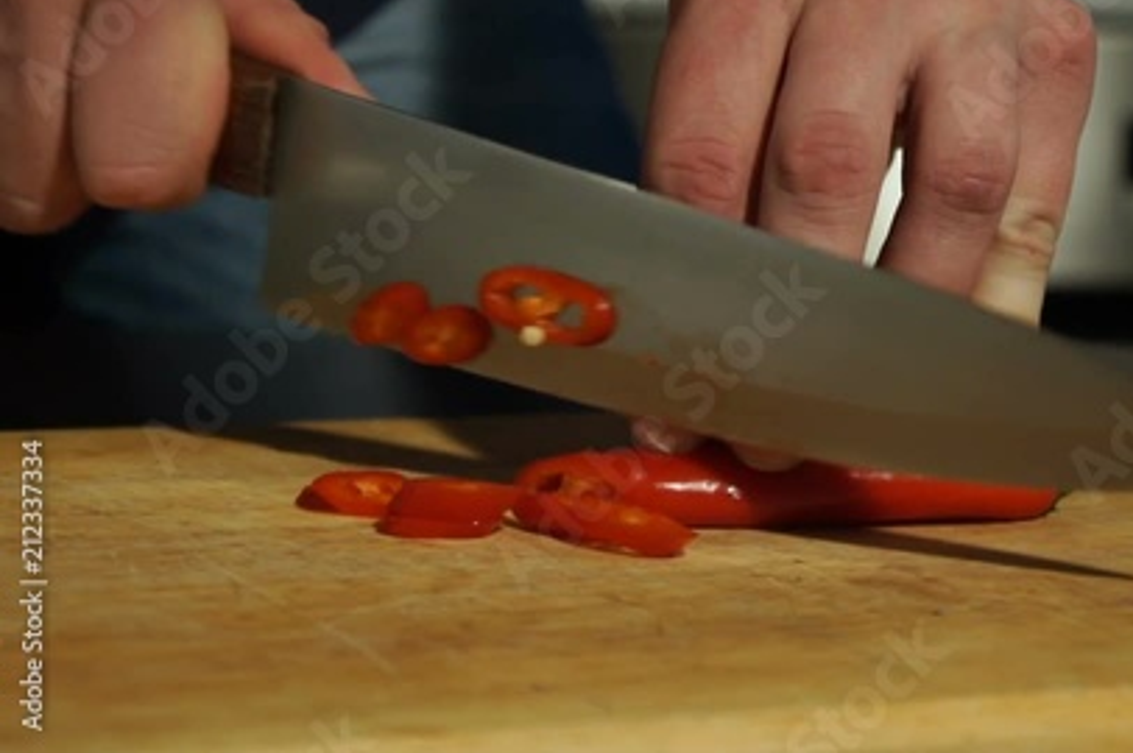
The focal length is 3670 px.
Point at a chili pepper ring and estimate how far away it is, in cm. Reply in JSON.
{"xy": [548, 305], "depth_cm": 71.6}
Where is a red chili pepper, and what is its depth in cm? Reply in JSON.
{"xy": [779, 489], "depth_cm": 71.5}
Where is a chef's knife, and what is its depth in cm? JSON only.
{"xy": [685, 310], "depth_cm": 70.6}
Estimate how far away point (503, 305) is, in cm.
72.2
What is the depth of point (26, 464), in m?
0.753
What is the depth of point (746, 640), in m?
0.635
